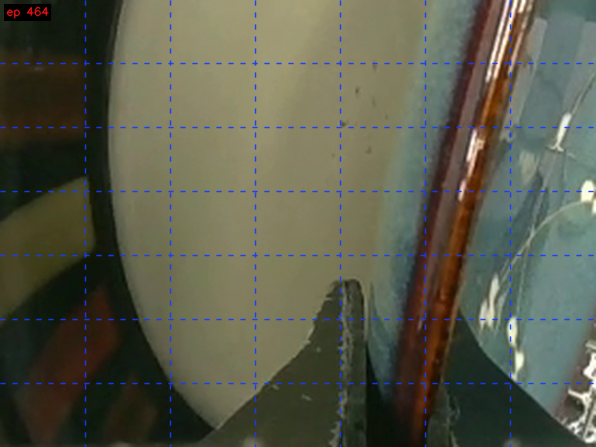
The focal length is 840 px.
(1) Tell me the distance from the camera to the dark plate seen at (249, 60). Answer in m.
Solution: about 0.152 meters
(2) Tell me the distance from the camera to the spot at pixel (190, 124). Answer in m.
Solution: about 0.142 meters
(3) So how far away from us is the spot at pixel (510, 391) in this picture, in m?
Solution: about 0.093 meters
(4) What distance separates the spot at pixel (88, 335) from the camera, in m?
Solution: about 0.126 meters
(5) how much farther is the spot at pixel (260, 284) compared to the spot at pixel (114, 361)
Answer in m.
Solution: about 0.039 meters
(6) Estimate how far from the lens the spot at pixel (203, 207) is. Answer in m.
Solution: about 0.150 meters
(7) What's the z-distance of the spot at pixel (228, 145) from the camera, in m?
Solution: about 0.152 meters
